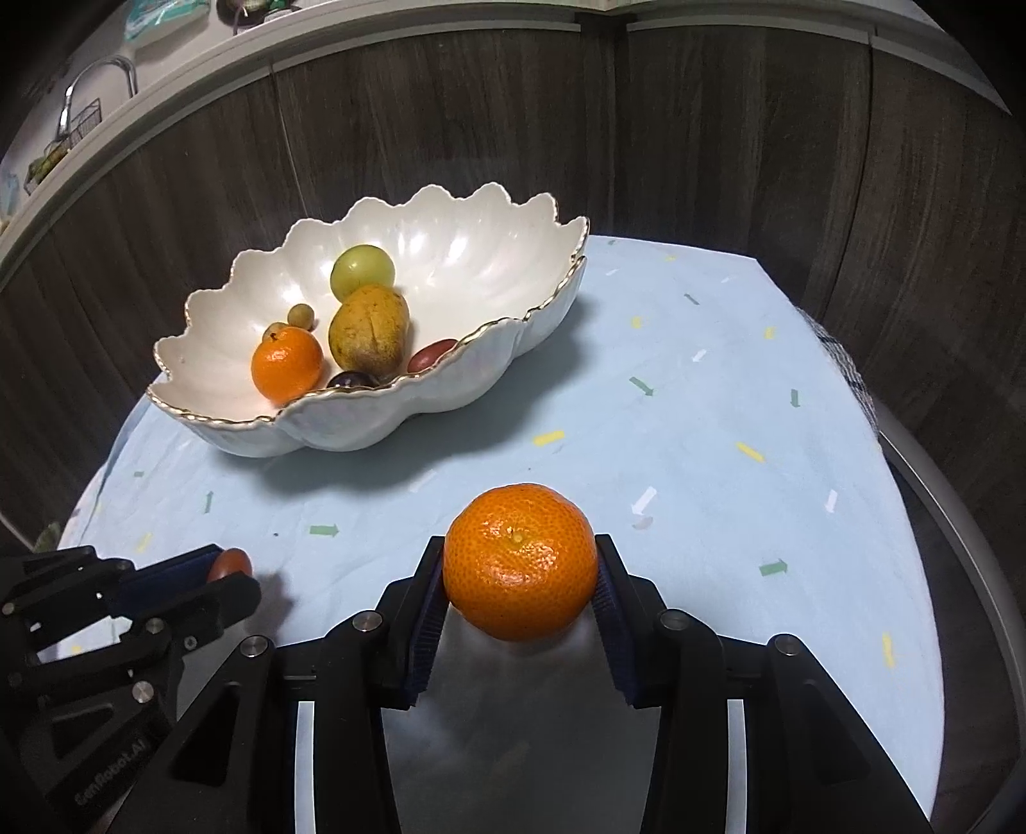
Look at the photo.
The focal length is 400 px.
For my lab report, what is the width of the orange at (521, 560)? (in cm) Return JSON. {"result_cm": 4.0}
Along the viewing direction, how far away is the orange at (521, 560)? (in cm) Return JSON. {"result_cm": 9.1}
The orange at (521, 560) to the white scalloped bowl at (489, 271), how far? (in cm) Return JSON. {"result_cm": 24.1}
